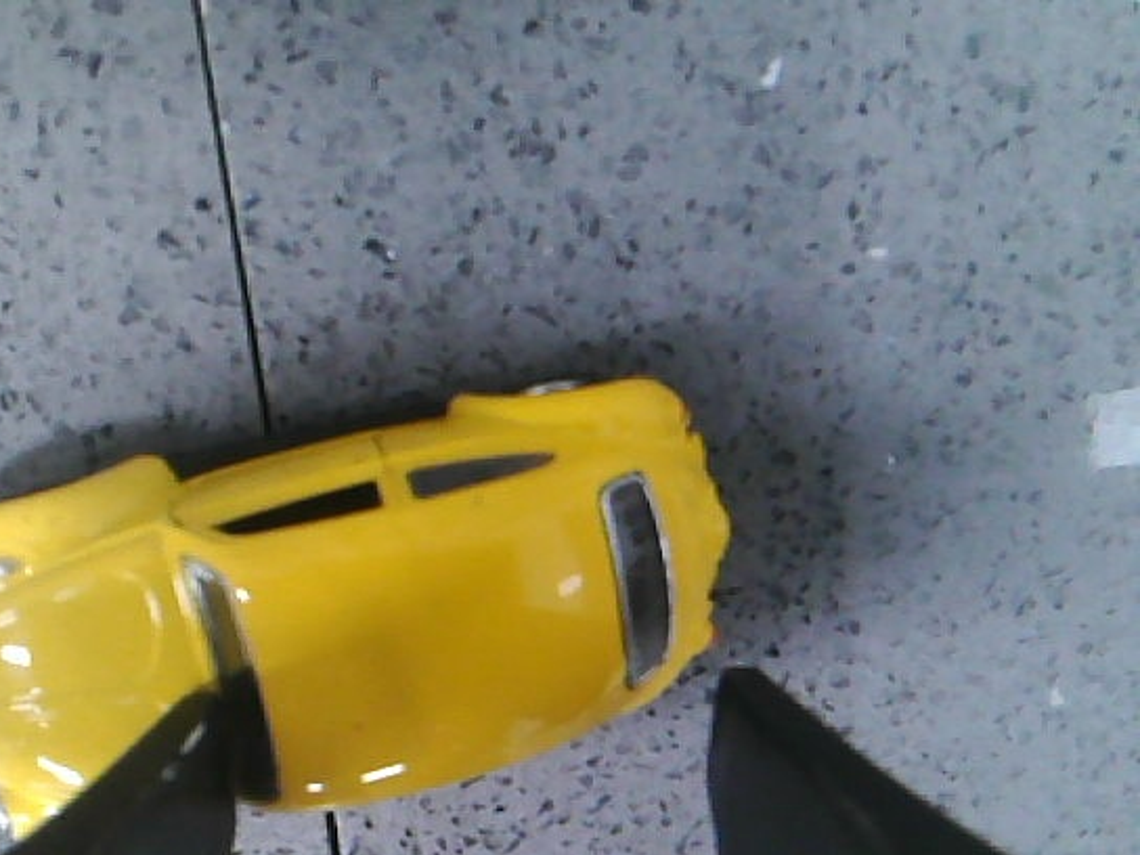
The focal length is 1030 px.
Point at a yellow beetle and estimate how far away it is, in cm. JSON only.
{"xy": [443, 596], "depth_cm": 11.4}
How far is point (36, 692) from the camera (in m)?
0.12
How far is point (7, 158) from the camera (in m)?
0.14
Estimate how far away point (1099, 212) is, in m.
0.16
